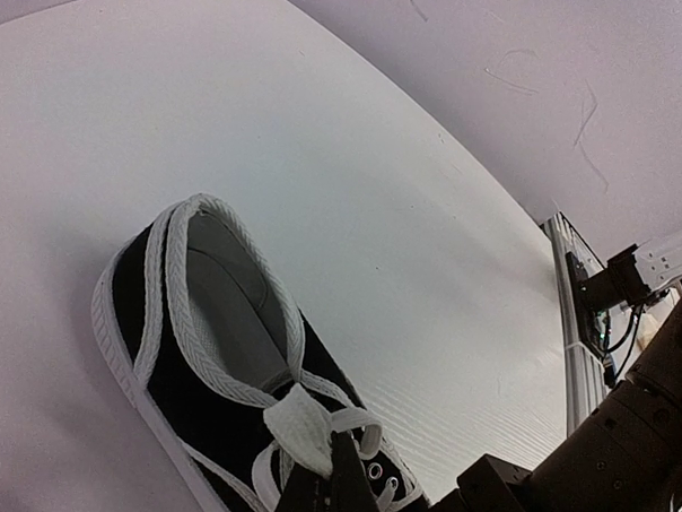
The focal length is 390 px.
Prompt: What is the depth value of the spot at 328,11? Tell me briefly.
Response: About 53.7 cm.

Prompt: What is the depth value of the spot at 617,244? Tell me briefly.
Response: About 66.8 cm.

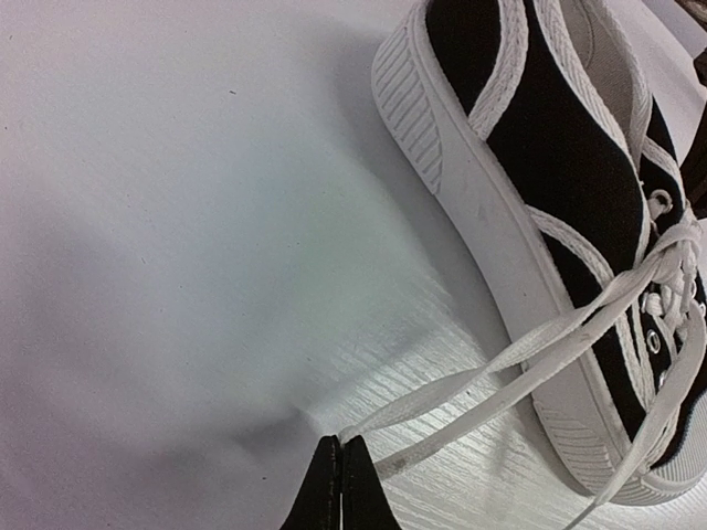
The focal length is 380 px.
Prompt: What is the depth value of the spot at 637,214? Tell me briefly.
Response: About 8.5 cm.

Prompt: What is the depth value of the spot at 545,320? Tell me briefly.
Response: About 10.5 cm.

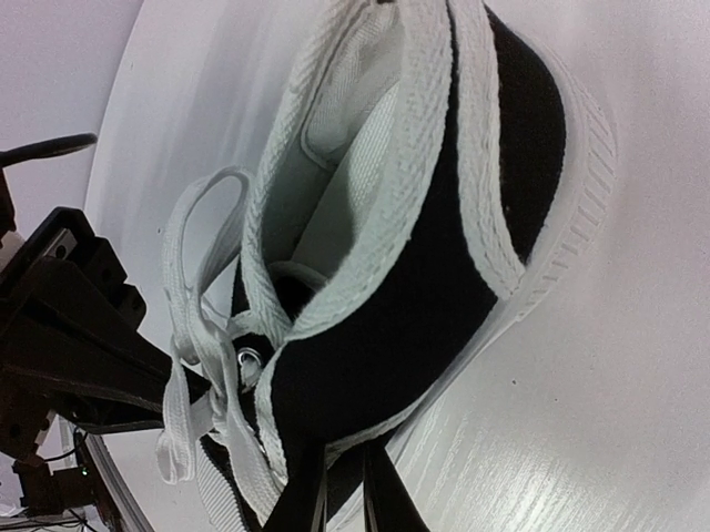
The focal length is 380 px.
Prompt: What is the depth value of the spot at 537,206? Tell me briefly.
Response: About 6.6 cm.

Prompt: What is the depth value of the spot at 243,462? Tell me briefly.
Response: About 8.9 cm.

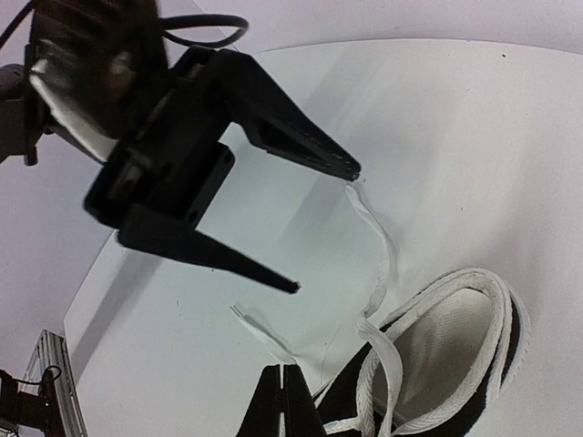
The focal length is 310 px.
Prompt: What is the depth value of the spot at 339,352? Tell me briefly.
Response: About 20.8 cm.

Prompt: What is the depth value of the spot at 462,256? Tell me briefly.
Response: About 19.0 cm.

